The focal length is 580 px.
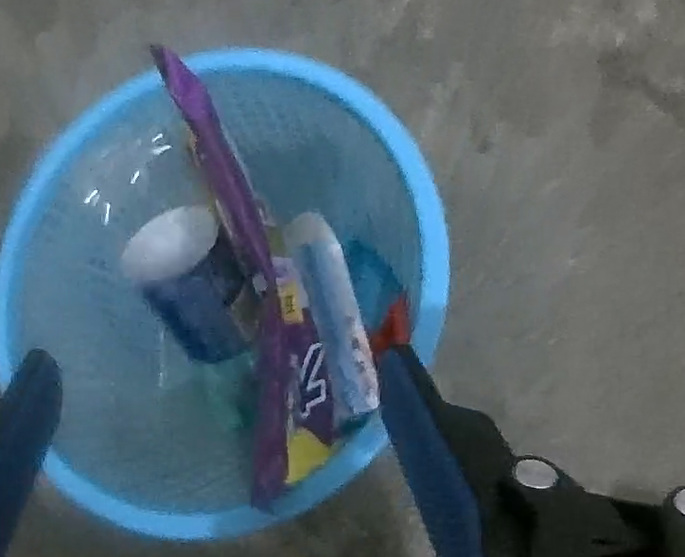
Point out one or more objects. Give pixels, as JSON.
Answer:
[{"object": "Pepsi bottle", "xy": [184, 280]}, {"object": "blue mesh basket", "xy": [18, 248]}]

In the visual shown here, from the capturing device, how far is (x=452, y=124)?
0.51 metres

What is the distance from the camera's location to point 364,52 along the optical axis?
545 millimetres

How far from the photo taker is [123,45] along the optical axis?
0.62 metres

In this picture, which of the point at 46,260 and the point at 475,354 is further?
the point at 475,354

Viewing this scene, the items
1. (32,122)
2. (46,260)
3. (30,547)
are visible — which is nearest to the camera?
(46,260)

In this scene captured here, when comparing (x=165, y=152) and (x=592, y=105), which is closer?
(x=165, y=152)

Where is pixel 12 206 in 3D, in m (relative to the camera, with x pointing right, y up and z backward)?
(-0.386, 0.081, -0.613)

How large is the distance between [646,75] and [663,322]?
221 mm

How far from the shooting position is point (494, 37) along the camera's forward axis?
0.52 m

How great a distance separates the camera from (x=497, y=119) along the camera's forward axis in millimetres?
500

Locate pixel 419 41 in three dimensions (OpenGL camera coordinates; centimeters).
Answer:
(8.1, 22.4, -53.4)

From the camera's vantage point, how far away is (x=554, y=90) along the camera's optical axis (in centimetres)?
49.2

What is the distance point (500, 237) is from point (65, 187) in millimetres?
337

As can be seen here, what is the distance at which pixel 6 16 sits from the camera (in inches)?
27.74

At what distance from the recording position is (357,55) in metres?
0.55

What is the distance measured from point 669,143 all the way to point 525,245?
167 millimetres

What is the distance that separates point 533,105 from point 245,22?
31.5cm
